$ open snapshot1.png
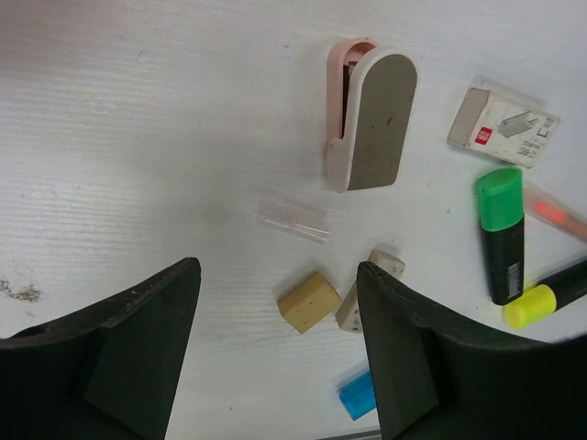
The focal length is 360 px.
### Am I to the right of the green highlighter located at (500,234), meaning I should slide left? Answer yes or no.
No.

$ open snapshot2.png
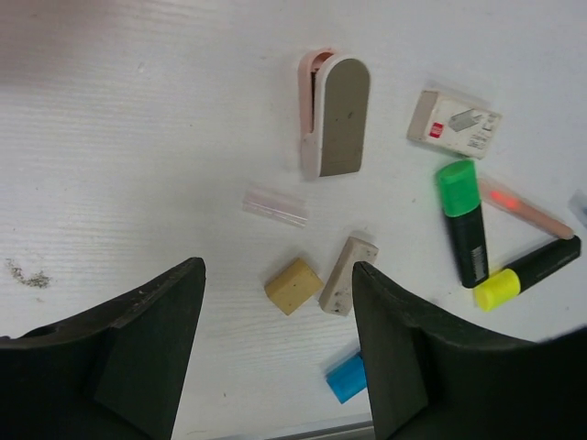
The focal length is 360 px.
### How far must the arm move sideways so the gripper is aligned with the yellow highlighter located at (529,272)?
0.200 m right.

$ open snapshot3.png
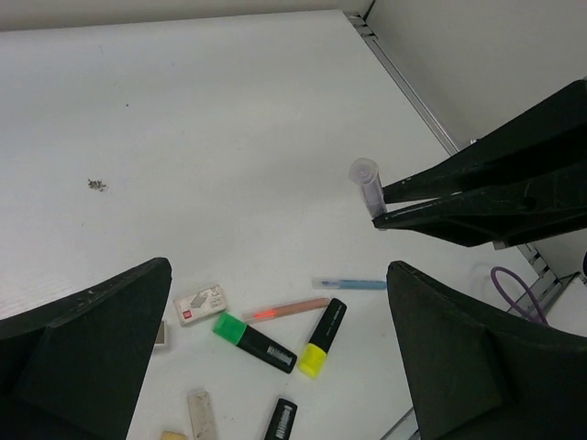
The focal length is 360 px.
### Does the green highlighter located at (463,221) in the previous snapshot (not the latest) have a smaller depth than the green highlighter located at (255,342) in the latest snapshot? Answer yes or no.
Yes.

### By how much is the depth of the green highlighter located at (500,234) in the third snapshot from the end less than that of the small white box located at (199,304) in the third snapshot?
0.187 m.

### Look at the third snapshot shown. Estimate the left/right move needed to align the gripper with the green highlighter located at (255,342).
0.034 m left.

